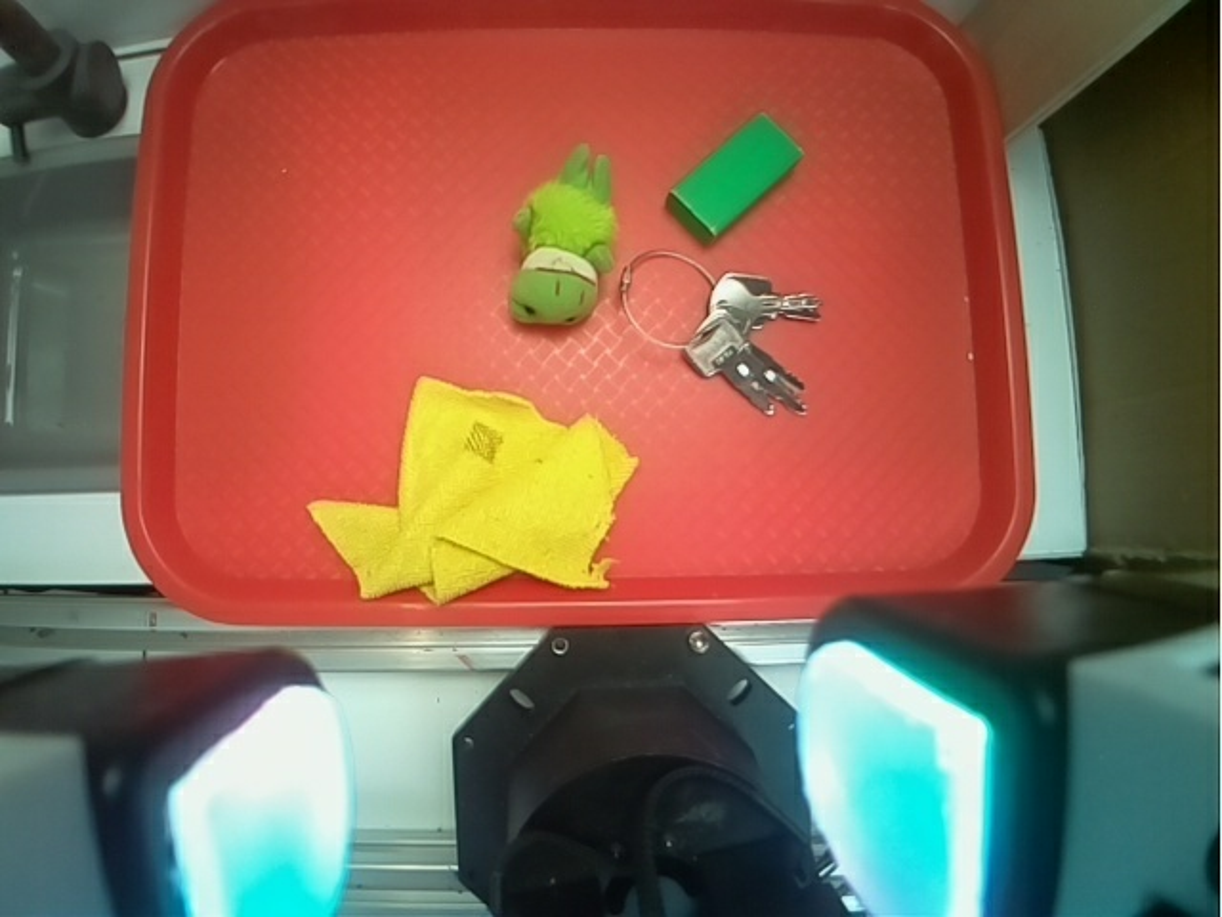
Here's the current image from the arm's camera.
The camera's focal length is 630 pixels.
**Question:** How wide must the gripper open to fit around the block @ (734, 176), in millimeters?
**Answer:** Approx. 30 mm

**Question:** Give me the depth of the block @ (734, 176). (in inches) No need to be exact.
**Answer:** Approx. 11 in

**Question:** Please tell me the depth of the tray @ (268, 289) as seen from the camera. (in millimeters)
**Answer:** Approx. 290 mm

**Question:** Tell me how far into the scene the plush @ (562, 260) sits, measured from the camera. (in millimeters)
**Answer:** Approx. 263 mm

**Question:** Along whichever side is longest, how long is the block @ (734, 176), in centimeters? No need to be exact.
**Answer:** Approx. 7 cm

